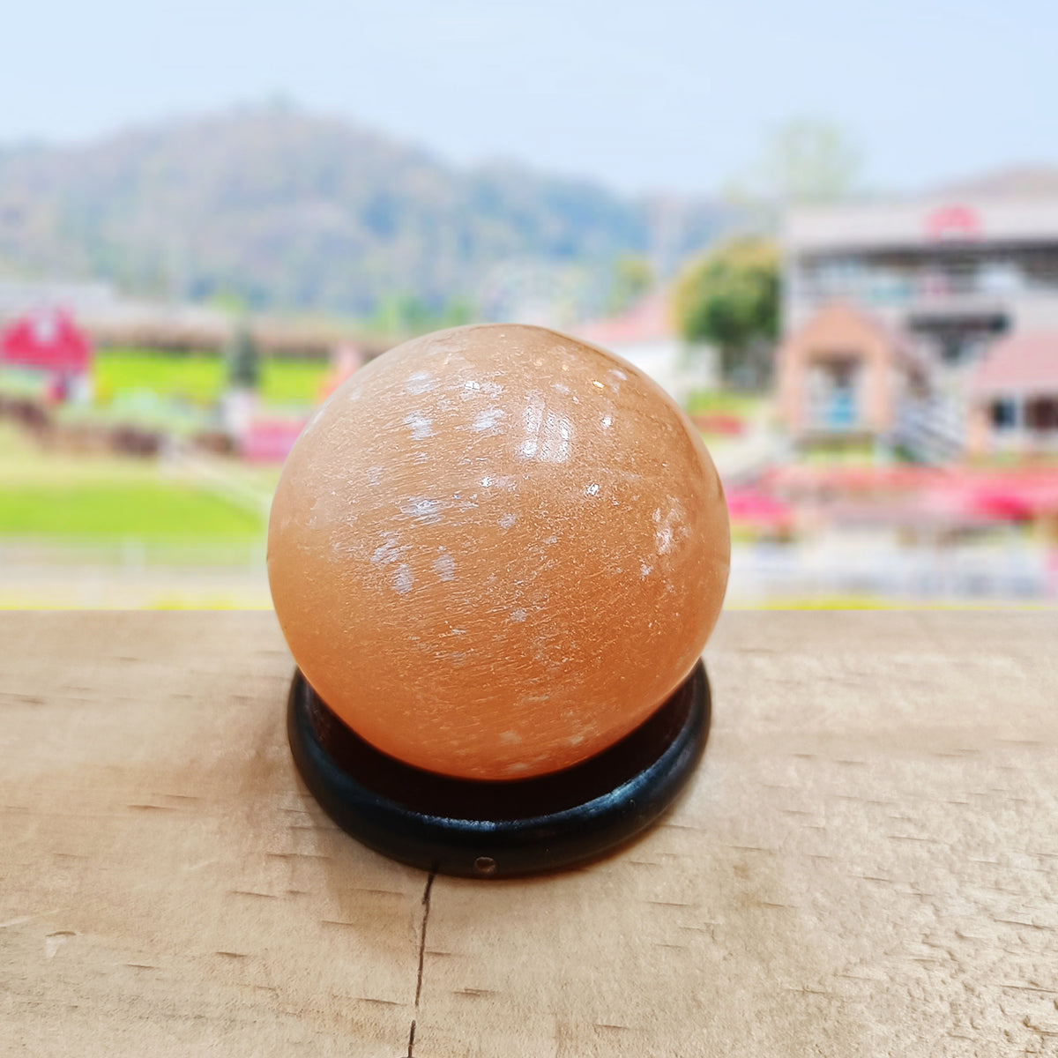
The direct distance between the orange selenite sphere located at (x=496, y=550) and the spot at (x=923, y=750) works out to 7 cm.
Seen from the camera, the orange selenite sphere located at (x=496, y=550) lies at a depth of 19 cm.
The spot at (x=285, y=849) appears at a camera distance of 20 cm.
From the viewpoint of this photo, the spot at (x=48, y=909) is 20 cm away.
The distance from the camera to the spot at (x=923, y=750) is 21 cm.
